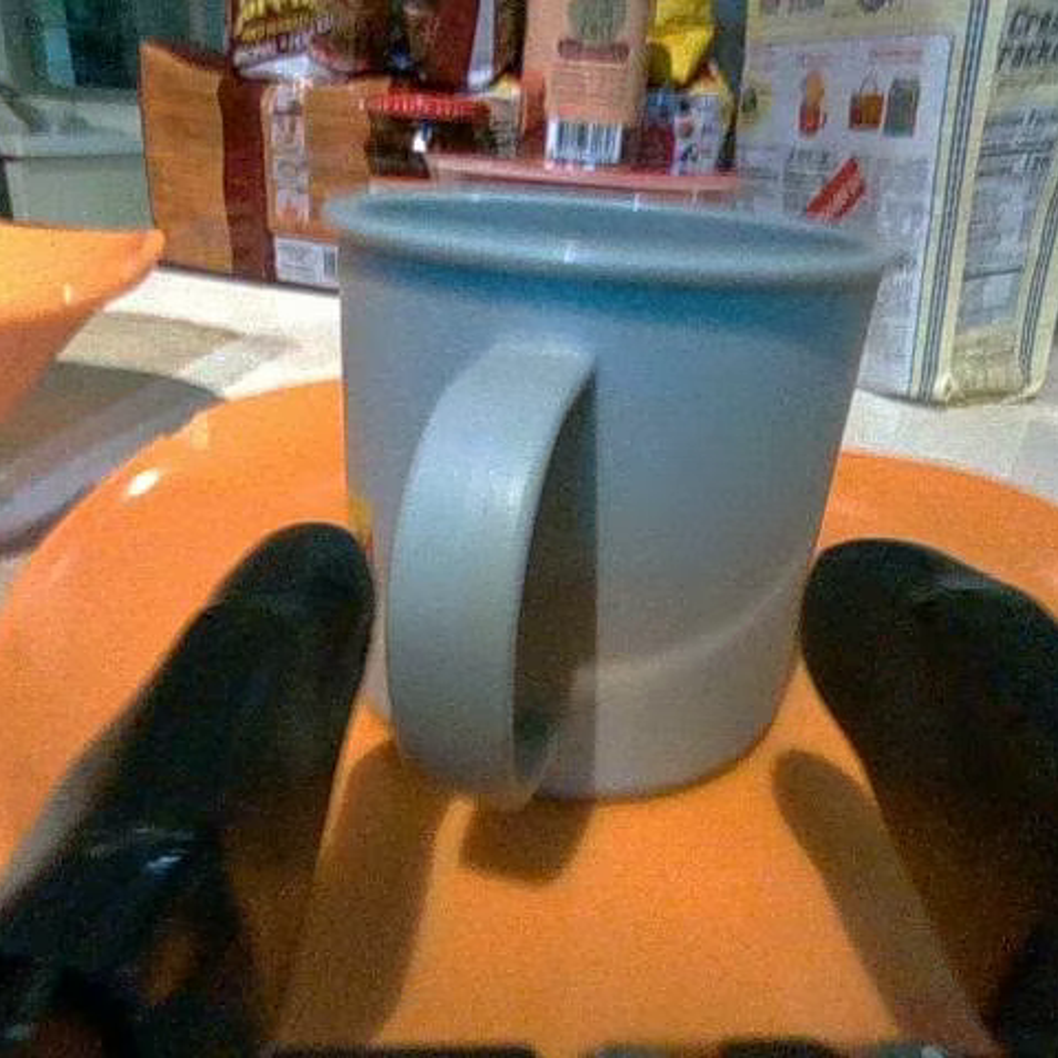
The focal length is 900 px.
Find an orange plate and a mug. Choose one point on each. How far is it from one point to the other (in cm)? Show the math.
Orange plate: at (737, 904), depth ~ 10.9 cm
Mug: at (600, 386), depth ~ 9.8 cm
Difference across the image ~ 6.4 cm
Depth difference = 10.9 - 9.8 = 1.1 cm
Distance = sqrt(difference across the image**2 + depth difference**2) = sqrt(6.4**2 + 1.1**2) = 6.5 cm
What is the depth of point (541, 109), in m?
0.349
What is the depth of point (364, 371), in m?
0.116
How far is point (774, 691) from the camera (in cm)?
14.1
